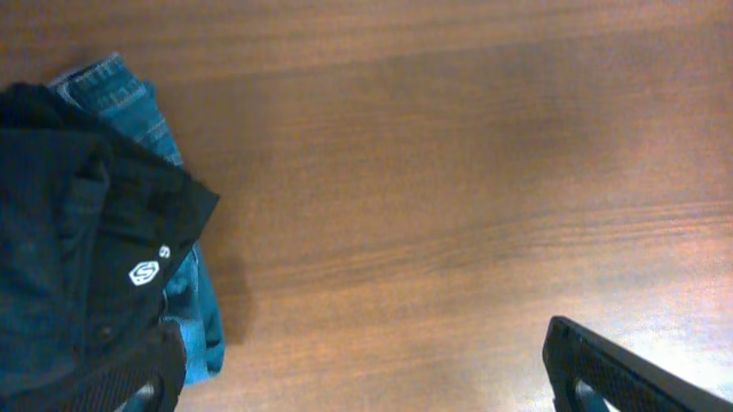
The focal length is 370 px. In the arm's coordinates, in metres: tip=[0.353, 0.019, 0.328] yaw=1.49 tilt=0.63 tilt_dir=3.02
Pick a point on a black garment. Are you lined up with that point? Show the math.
Black garment: pixel (105, 211)
Going straight down, the gripper lands at: (358, 287)
Gap right in the image ~ -0.187 m
Gap up in the image ~ 0.060 m
Image right, in the arm's axes = (cos(yaw), sin(yaw)) = (cos(1.49), sin(1.49)) = (0.081, 0.997)
Image up, in the arm's axes = (-sin(yaw), cos(yaw)) = (-0.997, 0.081)
Move = gap right * image right + gap up * image up = -0.187 * (0.081, 0.997) + 0.060 * (-0.997, 0.081) = (-0.075, -0.182) m
New position = tip + move = (0.353, 0.019) + (-0.075, -0.182) = (0.278, -0.163) m
Distance to move = sqrt((-0.075)**2 + (-0.182)**2) = 0.197 m
Lined up (within 0.02 m)? 0.197 >= 0.02, so no
